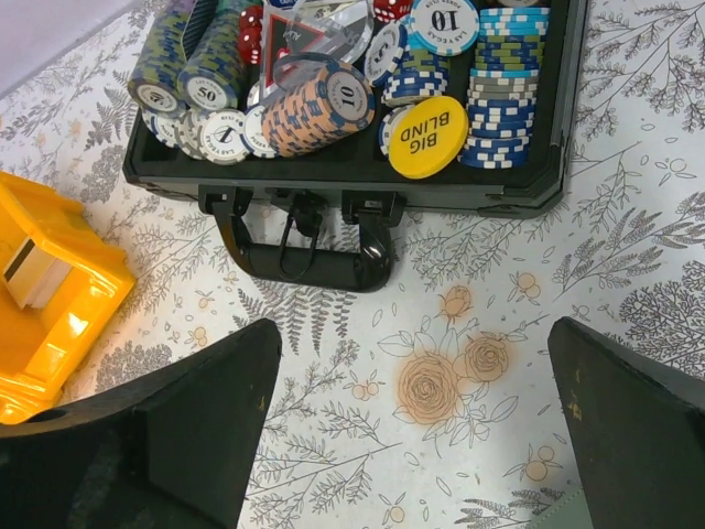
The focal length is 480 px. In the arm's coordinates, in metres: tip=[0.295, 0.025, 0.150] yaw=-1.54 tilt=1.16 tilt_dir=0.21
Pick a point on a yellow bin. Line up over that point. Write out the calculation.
Yellow bin: pixel (18, 349)
Going straight down, the gripper lands at: (512, 356)
Gap right in the picture: about -0.411 m
Gap up in the picture: about 0.014 m
Picture right, in the arm's axes = (cos(yaw), sin(yaw)) = (cos(-1.54), sin(-1.54)) = (0.031, -1.000)
Picture up, in the arm's axes = (-sin(yaw), cos(yaw)) = (1.000, 0.031)
Move = gap right * picture right + gap up * picture up = -0.411 * (0.031, -1.000) + 0.014 * (1.000, 0.031) = (0.001, 0.411) m
Target = tip + move = (0.295, 0.025) + (0.001, 0.411) = (0.296, 0.436) m
Distance to move = sqrt(0.001^2 + 0.411^2) = 0.411 m
Lined up before moving (within 0.02 m)? 0.411 >= 0.02, so no
